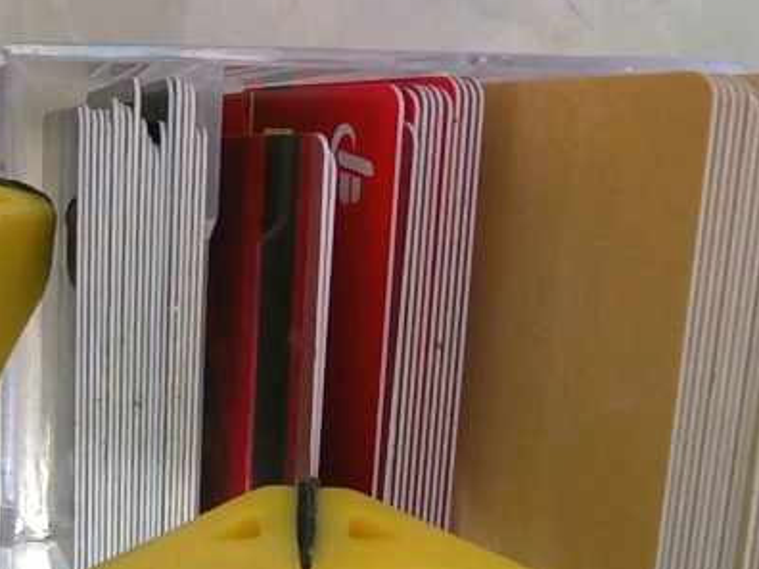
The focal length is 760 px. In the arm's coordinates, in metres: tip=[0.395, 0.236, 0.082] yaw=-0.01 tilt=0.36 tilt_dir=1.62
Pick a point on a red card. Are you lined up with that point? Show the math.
Red card: pixel (265, 305)
Going straight down, the gripper lands at: (311, 379)
Offset right in the image ~ -0.005 m
Offset up in the image ~ 0.026 m
Image right, in the arm's axes = (cos(yaw), sin(yaw)) = (cos(-0.01), sin(-0.01)) = (1.000, -0.010)
Image up, in the arm's axes = (-sin(yaw), cos(yaw)) = (0.010, 1.000)
Move = offset right * image right + offset up * image up = -0.005 * (1.000, -0.010) + 0.026 * (0.010, 1.000) = (-0.005, 0.026) m
Goal = tip + move = (0.395, 0.236) + (-0.005, 0.026) = (0.390, 0.262) m
Distance to move = sqrt((-0.005)**2 + 0.026**2) = 0.026 m
Lined up (within 0.02 m)? 0.026 >= 0.02, so no
